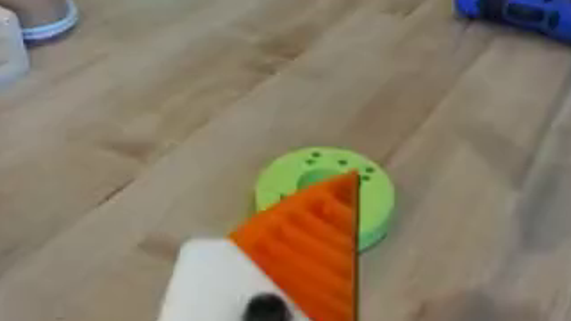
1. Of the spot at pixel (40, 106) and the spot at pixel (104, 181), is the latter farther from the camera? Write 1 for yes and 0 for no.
0
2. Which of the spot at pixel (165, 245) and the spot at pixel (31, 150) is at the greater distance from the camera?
the spot at pixel (31, 150)
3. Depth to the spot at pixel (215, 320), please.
0.117 m
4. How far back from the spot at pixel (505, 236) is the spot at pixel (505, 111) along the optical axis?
0.116 m
